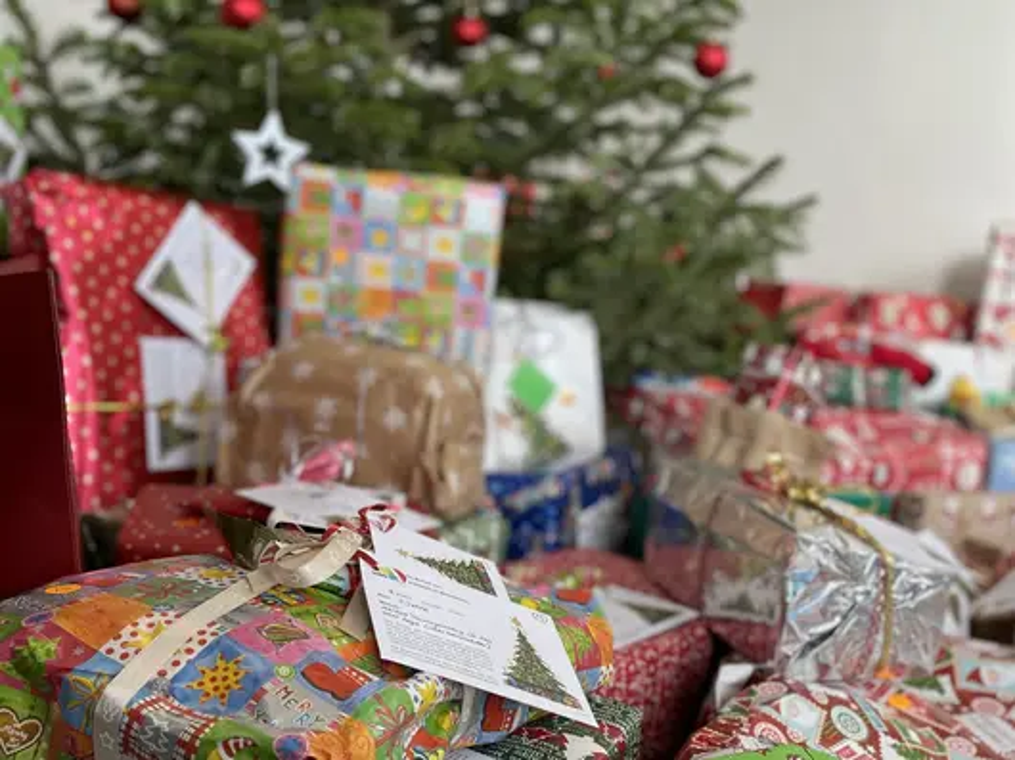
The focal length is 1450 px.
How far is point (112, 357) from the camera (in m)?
1.520
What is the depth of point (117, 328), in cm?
152.2
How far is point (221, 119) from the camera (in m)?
1.731
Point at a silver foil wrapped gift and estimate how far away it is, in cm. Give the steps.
Pixel: (795, 571)
Endpoints: (654, 506), (941, 636)
Apparent size = sqrt((941 - 654)^2 + (636 - 506)^2) = 315 px
Actual size: about 27.9 cm
Depth = focal length * actual size / apparent size = 1450 * 27.9 / 315 = 128.4 cm
